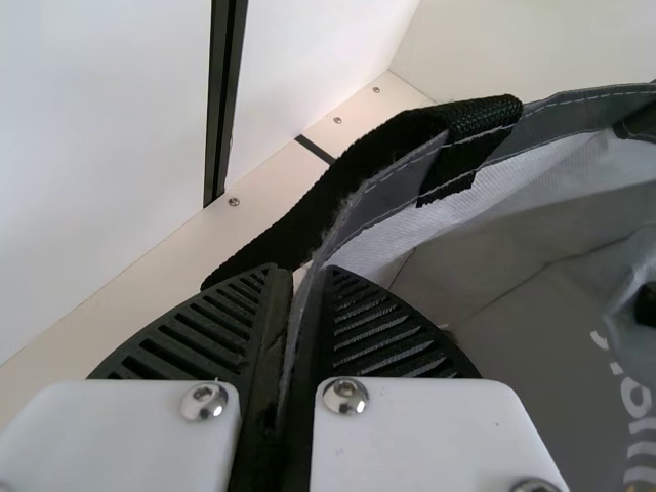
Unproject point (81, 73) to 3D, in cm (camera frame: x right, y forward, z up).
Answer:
(-15.2, 24.4, 10.3)

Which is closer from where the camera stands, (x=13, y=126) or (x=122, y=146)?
(x=13, y=126)

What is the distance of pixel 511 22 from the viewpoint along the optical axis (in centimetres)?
63.1

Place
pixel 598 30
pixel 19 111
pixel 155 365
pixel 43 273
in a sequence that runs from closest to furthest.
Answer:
1. pixel 155 365
2. pixel 19 111
3. pixel 43 273
4. pixel 598 30

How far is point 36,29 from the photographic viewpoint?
8.16 inches

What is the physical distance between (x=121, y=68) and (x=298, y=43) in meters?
0.232

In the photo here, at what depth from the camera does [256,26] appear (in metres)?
0.359

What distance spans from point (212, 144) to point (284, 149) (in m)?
0.186

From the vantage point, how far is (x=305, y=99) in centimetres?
56.3

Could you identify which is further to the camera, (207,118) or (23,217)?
(207,118)

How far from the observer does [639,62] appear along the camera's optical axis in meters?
0.571

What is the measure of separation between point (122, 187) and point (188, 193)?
104 mm

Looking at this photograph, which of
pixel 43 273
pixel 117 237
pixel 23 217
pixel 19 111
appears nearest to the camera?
pixel 19 111

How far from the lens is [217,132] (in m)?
0.420

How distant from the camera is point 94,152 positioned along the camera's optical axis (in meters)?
0.295

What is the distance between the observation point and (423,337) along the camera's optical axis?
92 mm

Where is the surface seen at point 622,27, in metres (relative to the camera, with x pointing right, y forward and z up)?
(0.415, 0.558, 0.299)

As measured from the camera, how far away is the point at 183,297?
0.436 m

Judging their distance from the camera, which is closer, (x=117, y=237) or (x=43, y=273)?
(x=43, y=273)

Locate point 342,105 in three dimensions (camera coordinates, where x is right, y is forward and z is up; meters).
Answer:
(0.026, 0.695, 0.234)

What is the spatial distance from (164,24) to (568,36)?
1.971 ft

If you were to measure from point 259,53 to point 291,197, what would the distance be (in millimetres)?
205

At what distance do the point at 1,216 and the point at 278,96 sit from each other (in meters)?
0.314
